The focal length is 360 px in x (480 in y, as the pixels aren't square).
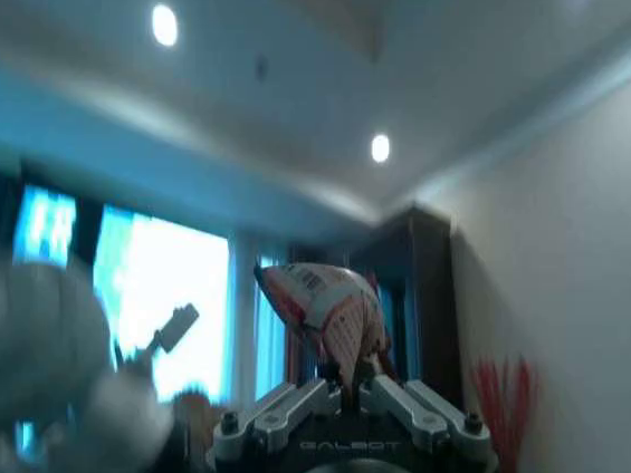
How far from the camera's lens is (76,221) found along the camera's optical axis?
2.69m

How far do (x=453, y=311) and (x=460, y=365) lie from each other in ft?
0.80

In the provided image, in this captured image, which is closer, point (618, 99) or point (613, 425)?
point (613, 425)

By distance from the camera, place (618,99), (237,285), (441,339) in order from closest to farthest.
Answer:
1. (618,99)
2. (441,339)
3. (237,285)

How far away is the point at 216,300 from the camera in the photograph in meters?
3.19

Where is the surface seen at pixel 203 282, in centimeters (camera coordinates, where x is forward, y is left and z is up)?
(316.1, 97.0, -30.3)

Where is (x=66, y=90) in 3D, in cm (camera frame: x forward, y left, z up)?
(184.6, 125.1, 54.8)

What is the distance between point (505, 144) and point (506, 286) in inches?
25.28

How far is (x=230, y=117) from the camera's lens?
232.2 centimetres

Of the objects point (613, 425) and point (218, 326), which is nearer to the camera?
point (613, 425)

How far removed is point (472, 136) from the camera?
2288 millimetres

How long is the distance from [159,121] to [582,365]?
7.761 feet

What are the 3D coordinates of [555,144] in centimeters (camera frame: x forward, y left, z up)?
(190.6, -127.1, 36.5)

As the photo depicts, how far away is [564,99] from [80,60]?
2509mm

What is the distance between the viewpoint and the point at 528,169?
2011 mm

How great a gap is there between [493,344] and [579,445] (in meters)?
0.53

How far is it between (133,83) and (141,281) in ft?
4.23

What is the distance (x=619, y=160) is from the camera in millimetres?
1647

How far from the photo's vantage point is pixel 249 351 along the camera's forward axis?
321.3 centimetres

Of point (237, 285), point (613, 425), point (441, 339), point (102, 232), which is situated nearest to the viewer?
point (613, 425)

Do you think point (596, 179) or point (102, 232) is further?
point (102, 232)

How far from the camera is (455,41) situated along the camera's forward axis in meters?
1.81

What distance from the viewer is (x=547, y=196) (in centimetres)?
189.7
